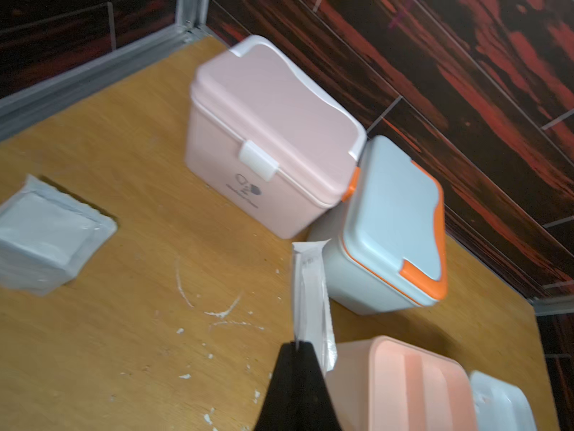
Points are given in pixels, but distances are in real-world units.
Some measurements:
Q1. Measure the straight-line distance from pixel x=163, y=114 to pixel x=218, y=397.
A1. Just about 392 mm.

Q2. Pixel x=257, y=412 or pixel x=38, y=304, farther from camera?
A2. Farther: pixel x=38, y=304

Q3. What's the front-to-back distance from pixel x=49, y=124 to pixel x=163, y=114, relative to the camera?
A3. 83 mm, approximately.

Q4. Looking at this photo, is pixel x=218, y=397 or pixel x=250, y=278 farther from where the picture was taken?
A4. Pixel x=250, y=278 sits farther back.

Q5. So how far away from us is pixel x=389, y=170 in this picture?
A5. I'd estimate 344 mm.

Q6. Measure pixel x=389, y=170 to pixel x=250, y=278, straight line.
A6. It comes to 248 mm.

